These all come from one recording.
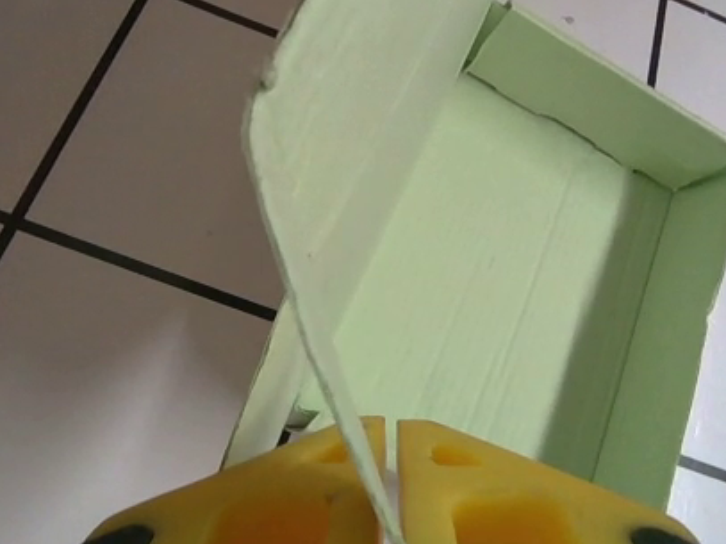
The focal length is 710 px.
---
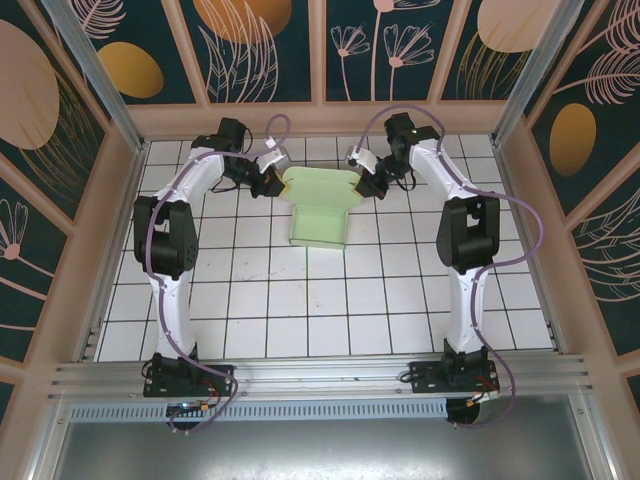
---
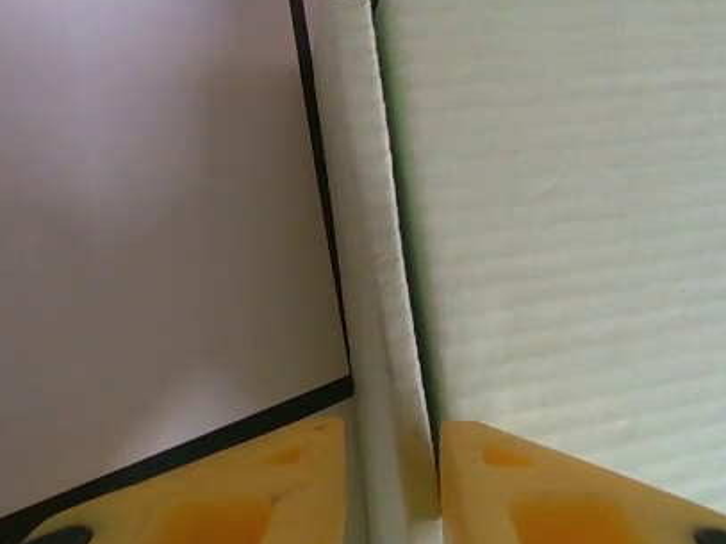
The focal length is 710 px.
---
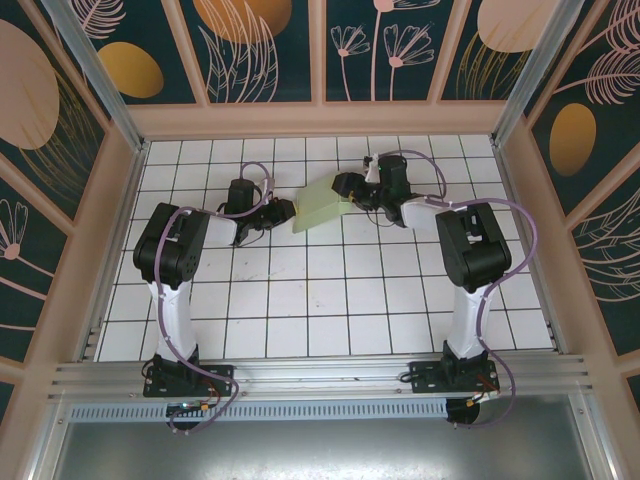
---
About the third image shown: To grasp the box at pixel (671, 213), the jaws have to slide right.
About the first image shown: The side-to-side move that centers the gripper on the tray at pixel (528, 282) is 2.0 inches to the right.
